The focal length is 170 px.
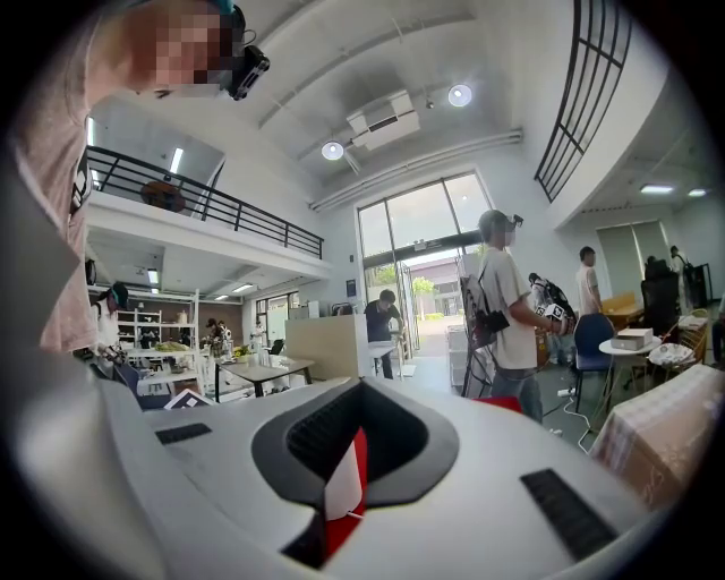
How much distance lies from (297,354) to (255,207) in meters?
2.996

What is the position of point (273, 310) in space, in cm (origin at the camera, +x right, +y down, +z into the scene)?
(-296.6, 79.6, 538.3)

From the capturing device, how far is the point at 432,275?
12.068ft

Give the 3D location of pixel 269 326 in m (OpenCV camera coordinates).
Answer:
(-3.193, 1.365, 5.424)

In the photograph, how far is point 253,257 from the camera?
2823mm

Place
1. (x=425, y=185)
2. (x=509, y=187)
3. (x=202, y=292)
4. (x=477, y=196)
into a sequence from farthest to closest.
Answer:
1. (x=202, y=292)
2. (x=425, y=185)
3. (x=477, y=196)
4. (x=509, y=187)

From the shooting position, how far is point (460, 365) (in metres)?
2.014

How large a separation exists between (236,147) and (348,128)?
8.270 feet

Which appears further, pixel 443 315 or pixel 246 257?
pixel 443 315

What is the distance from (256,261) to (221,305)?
3.881 metres

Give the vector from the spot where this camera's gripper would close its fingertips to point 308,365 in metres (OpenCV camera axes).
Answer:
(-0.435, 0.603, 1.224)

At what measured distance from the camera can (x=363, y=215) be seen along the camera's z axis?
14.320 ft

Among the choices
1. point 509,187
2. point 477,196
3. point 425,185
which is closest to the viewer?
point 509,187

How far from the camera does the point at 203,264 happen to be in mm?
2737

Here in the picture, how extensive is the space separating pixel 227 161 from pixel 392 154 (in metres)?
3.710

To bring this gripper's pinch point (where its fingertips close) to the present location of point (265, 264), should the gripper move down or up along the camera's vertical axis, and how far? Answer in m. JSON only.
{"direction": "up", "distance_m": 0.496}

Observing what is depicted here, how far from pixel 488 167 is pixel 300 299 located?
570.8cm

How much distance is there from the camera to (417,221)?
3.690 metres

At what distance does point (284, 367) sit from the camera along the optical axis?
48.35 inches

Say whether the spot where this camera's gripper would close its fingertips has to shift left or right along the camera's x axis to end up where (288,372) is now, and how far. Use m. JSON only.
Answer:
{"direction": "left", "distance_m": 0.516}

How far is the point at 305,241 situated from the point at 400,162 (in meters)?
2.983

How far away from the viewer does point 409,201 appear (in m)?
3.831

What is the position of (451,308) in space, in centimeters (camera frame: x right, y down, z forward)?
(193.3, 45.7, 340.7)

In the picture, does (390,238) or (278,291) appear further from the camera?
(278,291)

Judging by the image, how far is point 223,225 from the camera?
8.457 ft

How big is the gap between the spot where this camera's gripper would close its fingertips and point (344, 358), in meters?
1.441
